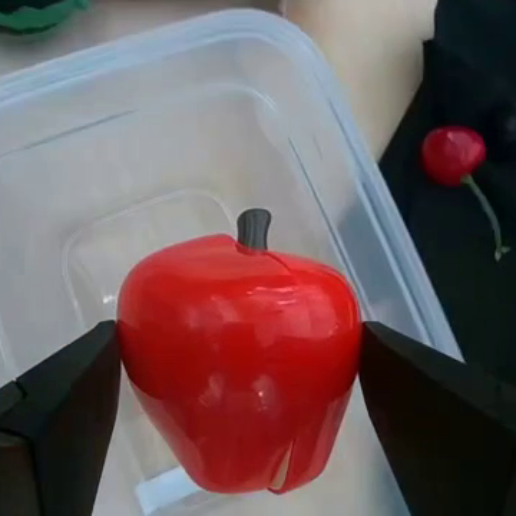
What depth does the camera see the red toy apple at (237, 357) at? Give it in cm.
approx. 9.1cm
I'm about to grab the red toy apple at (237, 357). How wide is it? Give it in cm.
approx. 5.2cm
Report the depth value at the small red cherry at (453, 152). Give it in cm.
approx. 19.9cm
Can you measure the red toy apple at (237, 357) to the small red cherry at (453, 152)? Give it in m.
approx. 0.162m
